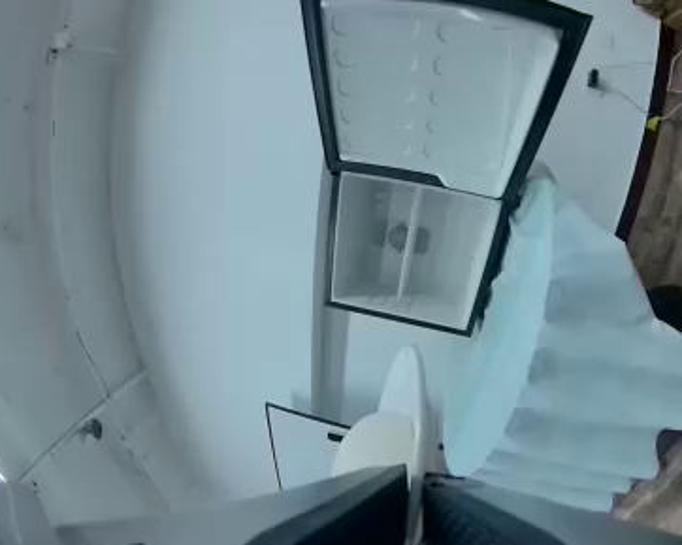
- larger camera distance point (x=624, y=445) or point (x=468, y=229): point (x=468, y=229)
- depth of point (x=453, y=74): 42.9 centimetres
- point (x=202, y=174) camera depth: 143.8 centimetres
